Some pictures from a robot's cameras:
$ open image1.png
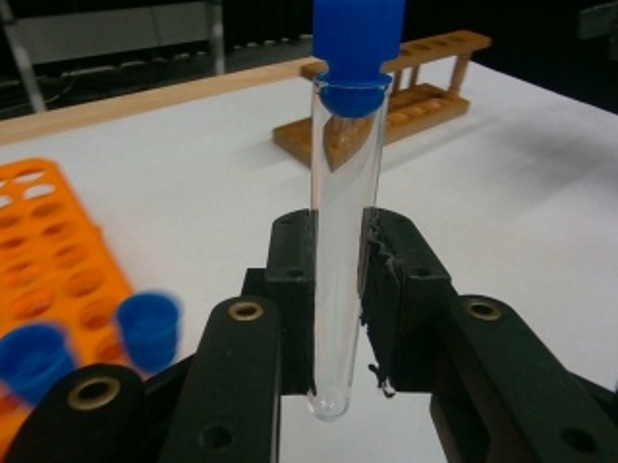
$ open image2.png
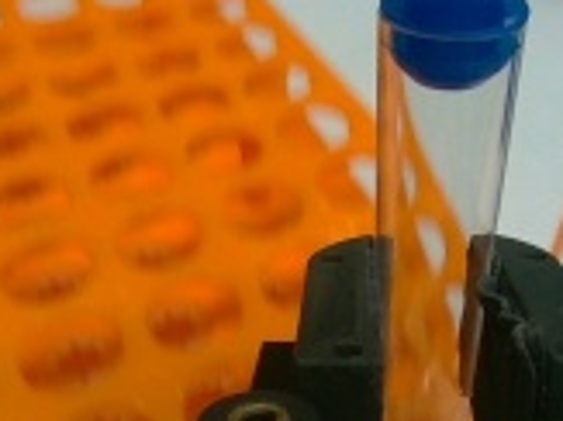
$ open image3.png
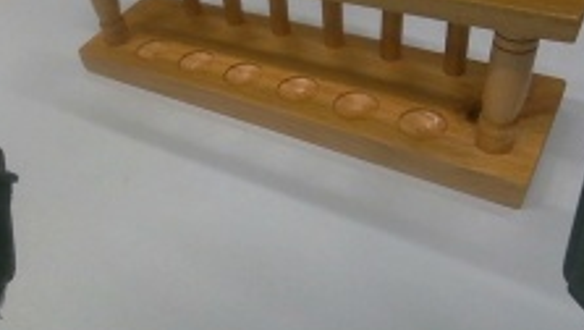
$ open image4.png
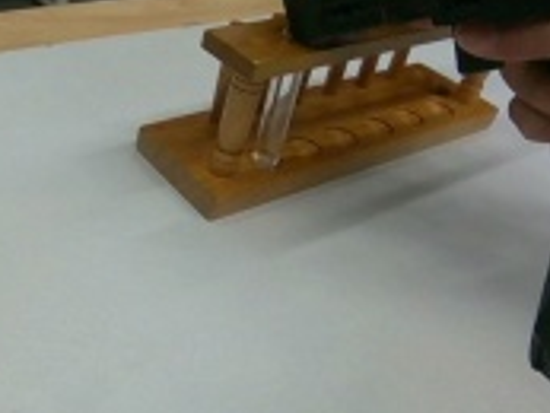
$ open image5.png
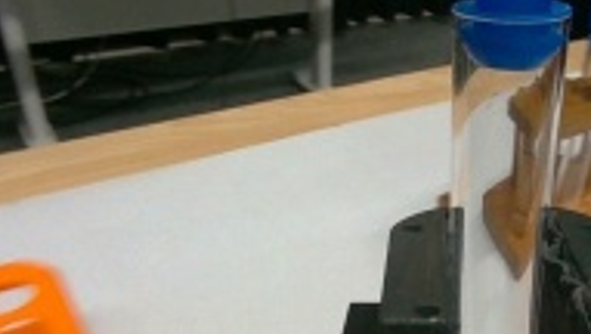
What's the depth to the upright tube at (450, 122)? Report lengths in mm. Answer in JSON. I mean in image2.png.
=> {"result_mm": 66}
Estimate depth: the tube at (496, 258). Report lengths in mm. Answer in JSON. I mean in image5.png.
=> {"result_mm": 77}
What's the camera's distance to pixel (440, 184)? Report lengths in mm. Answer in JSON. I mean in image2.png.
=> {"result_mm": 70}
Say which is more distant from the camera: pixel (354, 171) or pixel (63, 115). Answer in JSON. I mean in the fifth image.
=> {"result": "pixel (63, 115)"}
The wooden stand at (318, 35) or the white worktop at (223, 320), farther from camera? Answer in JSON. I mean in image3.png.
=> {"result": "wooden stand"}
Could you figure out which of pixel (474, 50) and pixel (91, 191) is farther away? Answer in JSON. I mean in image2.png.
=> {"result": "pixel (91, 191)"}
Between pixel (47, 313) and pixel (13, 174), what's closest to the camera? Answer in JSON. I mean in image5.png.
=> {"result": "pixel (47, 313)"}
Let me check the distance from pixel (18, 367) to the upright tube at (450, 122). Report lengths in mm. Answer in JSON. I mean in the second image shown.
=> {"result_mm": 96}
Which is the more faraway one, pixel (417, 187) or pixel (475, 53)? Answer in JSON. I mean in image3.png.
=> {"result": "pixel (475, 53)"}
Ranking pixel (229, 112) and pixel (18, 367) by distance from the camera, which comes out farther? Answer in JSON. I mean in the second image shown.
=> {"result": "pixel (229, 112)"}
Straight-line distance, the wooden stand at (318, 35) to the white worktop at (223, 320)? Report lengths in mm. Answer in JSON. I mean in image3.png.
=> {"result_mm": 158}
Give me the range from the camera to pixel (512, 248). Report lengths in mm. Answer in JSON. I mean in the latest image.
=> {"result_mm": 76}
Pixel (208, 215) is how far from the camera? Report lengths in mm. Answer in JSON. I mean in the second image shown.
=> {"result_mm": 162}
